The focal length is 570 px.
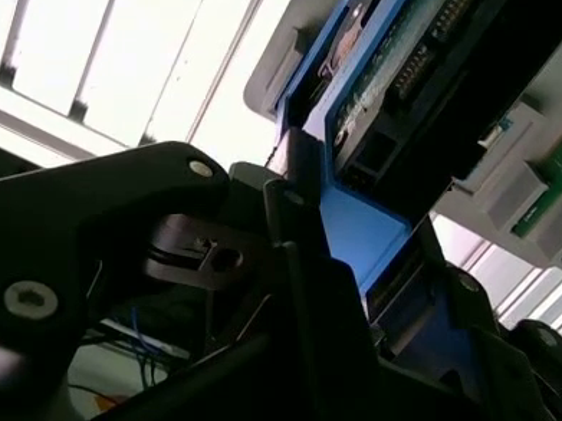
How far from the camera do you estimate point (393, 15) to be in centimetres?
13.8

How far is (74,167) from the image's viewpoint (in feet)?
0.315

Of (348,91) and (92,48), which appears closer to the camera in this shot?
(348,91)

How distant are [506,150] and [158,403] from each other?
0.850 feet

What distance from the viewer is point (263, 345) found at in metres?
0.084

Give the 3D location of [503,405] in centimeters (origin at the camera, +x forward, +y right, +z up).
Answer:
(8.2, 3.3, -2.9)

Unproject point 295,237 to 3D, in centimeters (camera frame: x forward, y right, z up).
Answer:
(10.2, 0.3, -0.5)

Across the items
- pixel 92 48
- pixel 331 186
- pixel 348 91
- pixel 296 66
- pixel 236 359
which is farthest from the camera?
pixel 92 48

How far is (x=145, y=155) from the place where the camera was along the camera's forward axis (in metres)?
0.107

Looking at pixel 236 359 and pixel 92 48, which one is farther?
pixel 92 48

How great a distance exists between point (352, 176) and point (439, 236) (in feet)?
0.719

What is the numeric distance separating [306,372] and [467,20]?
74 mm

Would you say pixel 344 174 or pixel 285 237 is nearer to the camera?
pixel 285 237

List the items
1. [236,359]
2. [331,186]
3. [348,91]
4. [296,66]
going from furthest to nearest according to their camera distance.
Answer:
[296,66]
[348,91]
[331,186]
[236,359]

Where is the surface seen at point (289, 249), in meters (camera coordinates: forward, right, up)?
(0.095, 0.002, -0.007)

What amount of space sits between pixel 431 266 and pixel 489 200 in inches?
7.73

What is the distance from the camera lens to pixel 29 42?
0.293 meters

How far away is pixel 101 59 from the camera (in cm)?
29.5

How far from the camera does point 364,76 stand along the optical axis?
0.143 metres

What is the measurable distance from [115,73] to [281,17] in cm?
9.1

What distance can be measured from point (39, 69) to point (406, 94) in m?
0.242

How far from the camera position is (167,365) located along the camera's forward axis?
1267 mm

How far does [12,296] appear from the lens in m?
0.068
